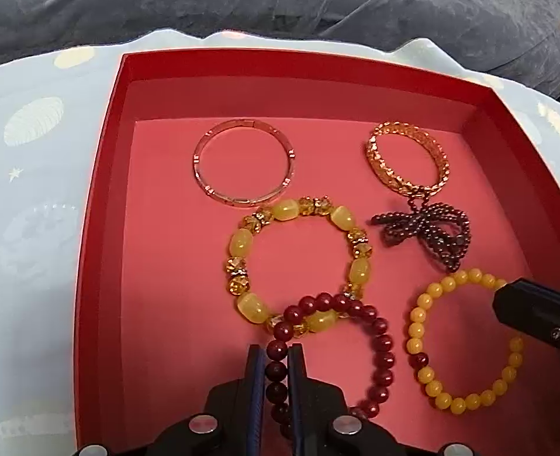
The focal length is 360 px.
the point at x=89, y=450 z distance from camera: 0.058 m
estimated 3D distance, the point at x=219, y=411 to the point at x=445, y=222: 0.162 m
nearer to lens (the point at x=212, y=178 / the point at x=56, y=312): the point at x=56, y=312
depth reading for the point at x=396, y=243: 0.181 m
est. distance the point at x=8, y=30 to the point at x=396, y=243: 0.772 m
